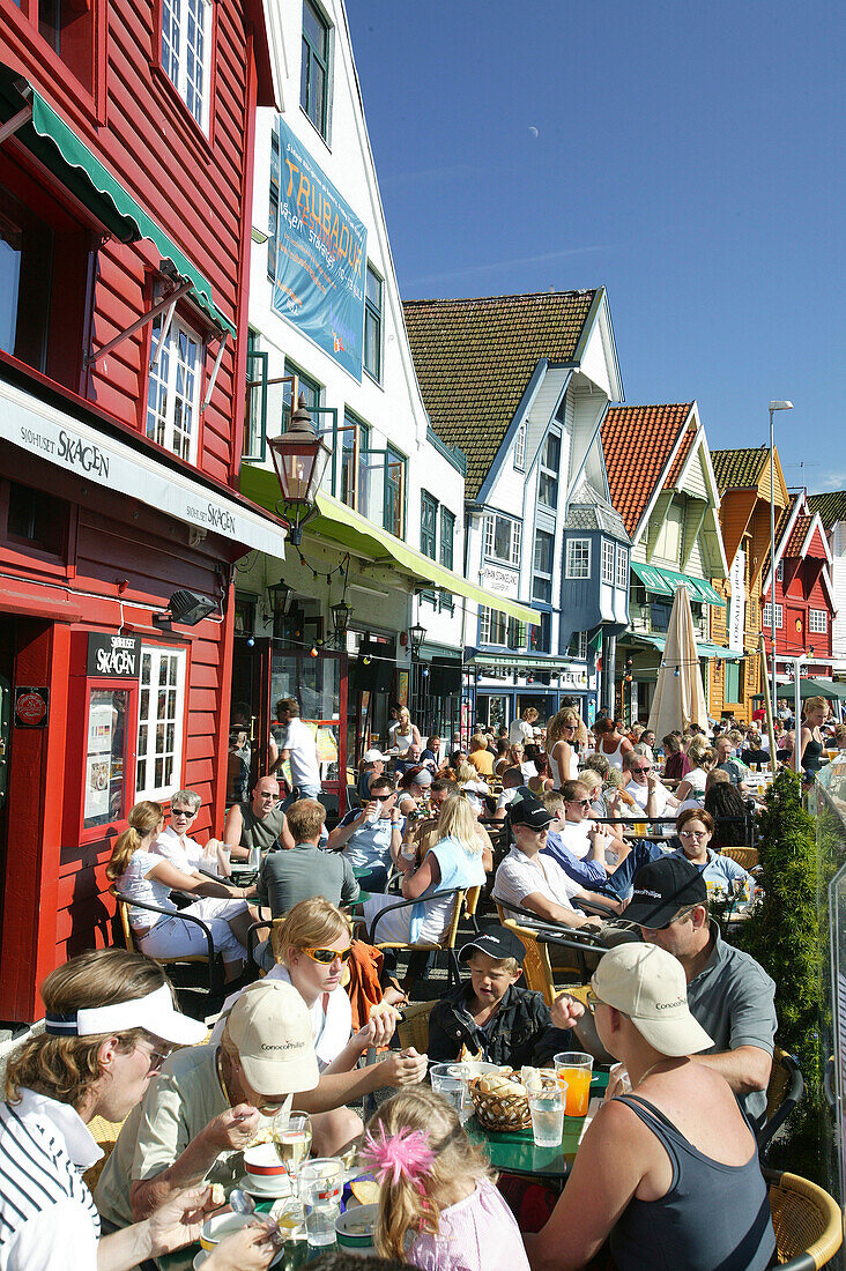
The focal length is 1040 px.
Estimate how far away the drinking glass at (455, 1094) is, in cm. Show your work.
Opposite edges: (452, 1062), (462, 1122)
Actual size: about 20.3 cm
Size in pixels = sqrt((462 - 452)^2 + (1122 - 1062)^2) = 61 px
Distance from the camera = focal length * actual size / size in pixels = 1040 * 20.3 / 61 = 346.1 cm
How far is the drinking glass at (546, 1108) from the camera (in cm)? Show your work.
Opposite edges: (546, 1070), (546, 1147)
Actual size: about 24.4 cm
Size in pixels = 1147 - 1070 = 77 px
Distance from the camera = focal length * actual size / size in pixels = 1040 * 24.4 / 77 = 329.6 cm
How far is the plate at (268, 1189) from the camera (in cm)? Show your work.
Opposite edges: (237, 1184), (289, 1187)
Actual size: about 14.3 cm
Size in pixels = sqrt((289 - 237)^2 + (1187 - 1184)^2) = 52 px
Distance from the camera = focal length * actual size / size in pixels = 1040 * 14.3 / 52 = 286.0 cm
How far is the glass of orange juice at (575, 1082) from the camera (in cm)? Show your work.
Opposite edges: (574, 1051), (574, 1117)
Actual size: about 22.1 cm
Size in pixels = 1117 - 1051 = 66 px
Distance from the camera = focal length * actual size / size in pixels = 1040 * 22.1 / 66 = 348.2 cm
